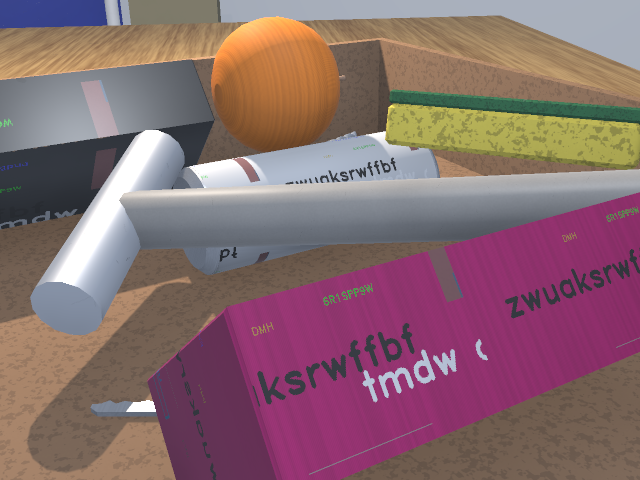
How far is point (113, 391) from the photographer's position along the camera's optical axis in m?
0.27

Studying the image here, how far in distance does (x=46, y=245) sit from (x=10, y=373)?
121 mm

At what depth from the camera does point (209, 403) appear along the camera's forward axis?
0.537 ft

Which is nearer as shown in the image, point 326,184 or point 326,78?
point 326,184

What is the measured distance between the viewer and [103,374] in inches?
10.86

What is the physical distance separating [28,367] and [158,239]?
0.07 m

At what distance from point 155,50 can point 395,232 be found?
30.10 inches

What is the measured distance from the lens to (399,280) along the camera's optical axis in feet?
0.51

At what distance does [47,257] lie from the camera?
14.62 inches

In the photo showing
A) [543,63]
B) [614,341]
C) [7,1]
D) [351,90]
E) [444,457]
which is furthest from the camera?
[7,1]

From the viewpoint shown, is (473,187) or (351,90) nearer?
(473,187)

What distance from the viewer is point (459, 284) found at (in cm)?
16.2

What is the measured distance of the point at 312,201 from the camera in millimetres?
278

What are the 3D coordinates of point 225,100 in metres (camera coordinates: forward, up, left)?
(0.358, 0.070, 0.047)

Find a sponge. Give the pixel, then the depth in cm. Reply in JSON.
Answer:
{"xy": [516, 128], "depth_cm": 29.6}

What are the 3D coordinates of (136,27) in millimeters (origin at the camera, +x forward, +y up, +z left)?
(1152, 342, 296)

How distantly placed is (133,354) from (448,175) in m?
0.27

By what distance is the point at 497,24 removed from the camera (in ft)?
3.71
